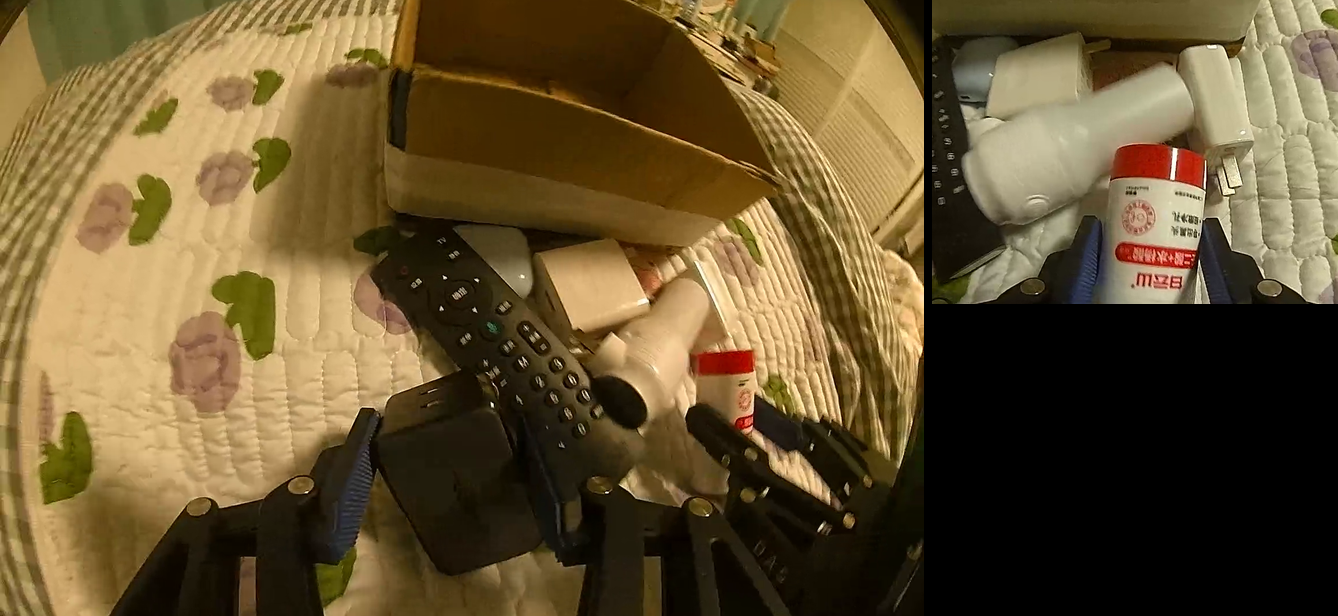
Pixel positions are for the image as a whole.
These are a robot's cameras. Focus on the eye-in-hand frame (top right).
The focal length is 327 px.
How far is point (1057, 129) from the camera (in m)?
0.123
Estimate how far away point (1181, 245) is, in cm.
9.5
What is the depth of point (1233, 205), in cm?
14.5
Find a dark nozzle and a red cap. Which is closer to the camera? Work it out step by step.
Dark nozzle: at (941, 165), depth ≈ 13.1 cm
Red cap: at (1158, 163), depth ≈ 9.8 cm
Comparison: 9.8 < 13.1
Closer: red cap
